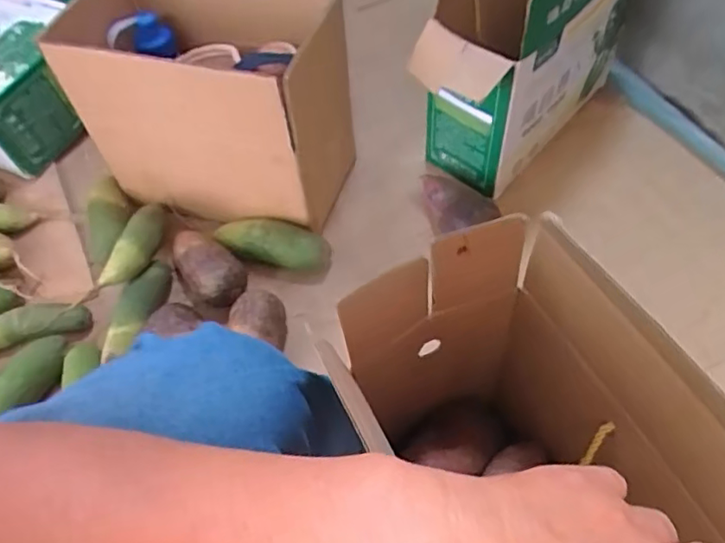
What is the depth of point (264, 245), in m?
0.842
